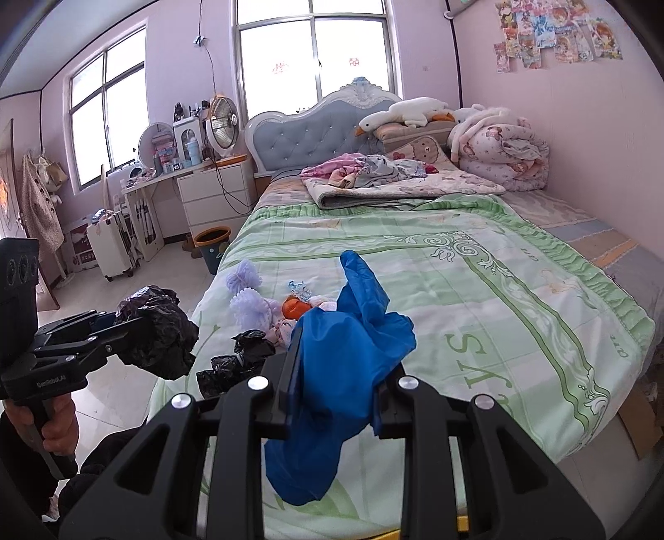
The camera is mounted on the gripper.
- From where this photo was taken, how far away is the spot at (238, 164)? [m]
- 1.73 m
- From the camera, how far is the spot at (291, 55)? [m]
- 1.73 m
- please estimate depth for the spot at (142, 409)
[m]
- 0.75 m
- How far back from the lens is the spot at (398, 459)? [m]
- 0.21 m
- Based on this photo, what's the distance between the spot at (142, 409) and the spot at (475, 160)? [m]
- 2.23 m
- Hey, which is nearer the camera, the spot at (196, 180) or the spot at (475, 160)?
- the spot at (475, 160)
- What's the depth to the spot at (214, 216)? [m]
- 1.89 m
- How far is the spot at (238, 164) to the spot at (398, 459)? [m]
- 1.99 m
